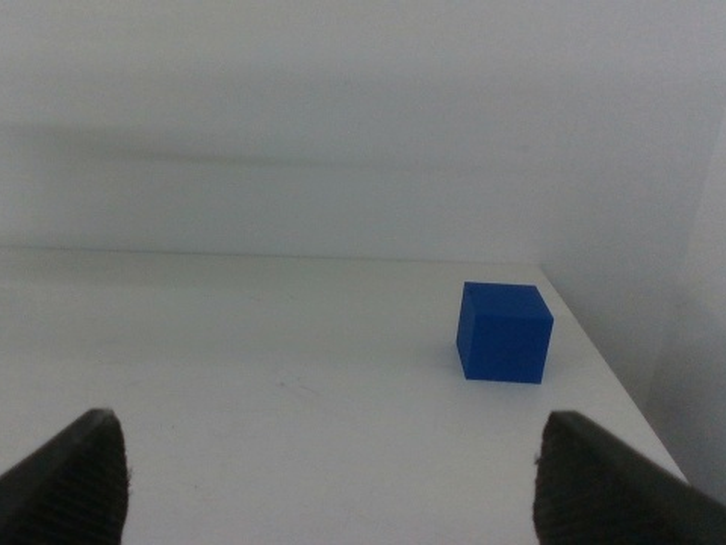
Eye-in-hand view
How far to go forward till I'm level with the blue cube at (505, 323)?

roughly 0.326 metres

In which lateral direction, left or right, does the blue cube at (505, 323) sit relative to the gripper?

right

